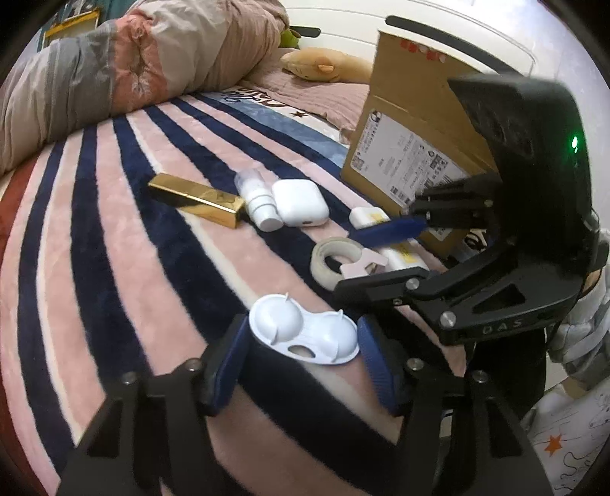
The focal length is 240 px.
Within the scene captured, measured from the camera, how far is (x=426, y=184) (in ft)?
0.61

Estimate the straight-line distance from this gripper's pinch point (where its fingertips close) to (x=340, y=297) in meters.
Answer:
0.03

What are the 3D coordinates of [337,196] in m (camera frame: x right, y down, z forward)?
(0.034, -0.062, 0.229)

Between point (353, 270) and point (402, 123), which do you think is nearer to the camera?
point (353, 270)

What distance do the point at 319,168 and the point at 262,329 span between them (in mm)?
207

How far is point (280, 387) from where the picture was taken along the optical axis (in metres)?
0.10

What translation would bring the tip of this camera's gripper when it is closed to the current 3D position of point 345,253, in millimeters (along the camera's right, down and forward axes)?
(30, -38, 36)

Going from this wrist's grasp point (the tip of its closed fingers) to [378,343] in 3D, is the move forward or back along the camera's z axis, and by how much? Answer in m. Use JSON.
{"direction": "back", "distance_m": 0.036}

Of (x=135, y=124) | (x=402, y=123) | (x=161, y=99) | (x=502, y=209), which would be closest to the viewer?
(x=502, y=209)

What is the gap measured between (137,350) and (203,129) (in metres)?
0.31

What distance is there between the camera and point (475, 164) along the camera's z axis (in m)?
0.14

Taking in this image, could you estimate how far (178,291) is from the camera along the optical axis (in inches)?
4.79

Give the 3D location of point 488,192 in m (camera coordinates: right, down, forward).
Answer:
(0.124, -0.044, 0.116)

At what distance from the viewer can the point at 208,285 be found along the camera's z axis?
0.429 feet

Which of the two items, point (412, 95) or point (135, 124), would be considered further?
point (135, 124)

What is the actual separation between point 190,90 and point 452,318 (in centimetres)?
65.1

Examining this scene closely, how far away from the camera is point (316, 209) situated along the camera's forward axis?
18.2 centimetres

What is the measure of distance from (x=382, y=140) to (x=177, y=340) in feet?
0.76

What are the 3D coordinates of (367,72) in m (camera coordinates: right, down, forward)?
(0.156, -0.461, 0.428)

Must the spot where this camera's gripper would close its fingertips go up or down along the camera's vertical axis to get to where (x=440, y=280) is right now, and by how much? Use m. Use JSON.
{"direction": "up", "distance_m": 0.024}

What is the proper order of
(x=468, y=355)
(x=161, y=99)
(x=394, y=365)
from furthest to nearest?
1. (x=161, y=99)
2. (x=468, y=355)
3. (x=394, y=365)

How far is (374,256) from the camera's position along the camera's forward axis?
0.15 m

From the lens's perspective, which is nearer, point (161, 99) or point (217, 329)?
point (217, 329)

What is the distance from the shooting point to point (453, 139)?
0.14 m

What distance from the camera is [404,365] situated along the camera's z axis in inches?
3.01

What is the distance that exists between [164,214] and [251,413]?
0.15 m

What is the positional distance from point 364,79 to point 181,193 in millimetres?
532
